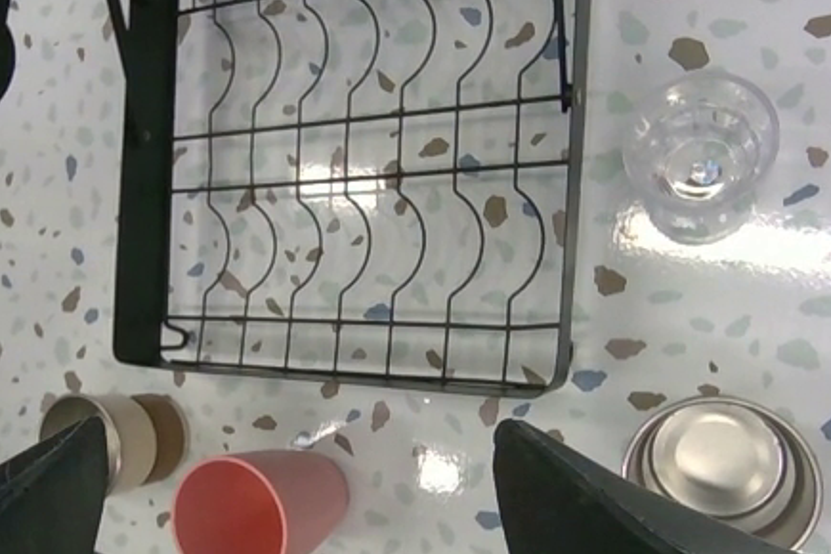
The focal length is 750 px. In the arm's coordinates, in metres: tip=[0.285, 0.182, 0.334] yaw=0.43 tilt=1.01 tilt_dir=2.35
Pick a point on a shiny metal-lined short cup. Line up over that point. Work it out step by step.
Shiny metal-lined short cup: at (721, 461)
Spot straight below the gripper: (573, 400)
Error right in the image ≈ 0.075 m
Error up in the image ≈ -0.032 m
Image right, in the arm's axes = (cos(yaw), sin(yaw)) = (cos(0.43), sin(0.43)) = (0.909, 0.417)
Image up, in the arm's axes = (-sin(yaw), cos(yaw)) = (-0.417, 0.909)
Move = error right · image right + error up · image up = 0.075 · (0.909, 0.417) + (-0.032) · (-0.417, 0.909) = (0.082, 0.002) m
Goal = tip + move = (0.285, 0.182) + (0.082, 0.002) = (0.367, 0.184) m
Length of the move = √(0.082² + 0.002²) = 0.082 m
Lined up before the move (within 0.02 m)? 0.082 ≥ 0.02, so no
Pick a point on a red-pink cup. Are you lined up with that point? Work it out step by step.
Red-pink cup: at (258, 518)
Spot straight below the gripper: (573, 400)
Error right in the image ≈ -0.185 m
Error up in the image ≈ -0.077 m
Image right, in the arm's axes = (cos(yaw), sin(yaw)) = (cos(0.43), sin(0.43)) = (0.909, 0.417)
Image up, in the arm's axes = (-sin(yaw), cos(yaw)) = (-0.417, 0.909)
Move = error right · image right + error up · image up = -0.185 · (0.909, 0.417) + (-0.077) · (-0.417, 0.909) = (-0.136, -0.147) m
Goal = tip + move = (0.285, 0.182) + (-0.136, -0.147) = (0.149, 0.035) m
Length of the move = √((-0.136)² + (-0.147)²) = 0.200 m
Lined up (within 0.02 m)? 0.200 ≥ 0.02, so no
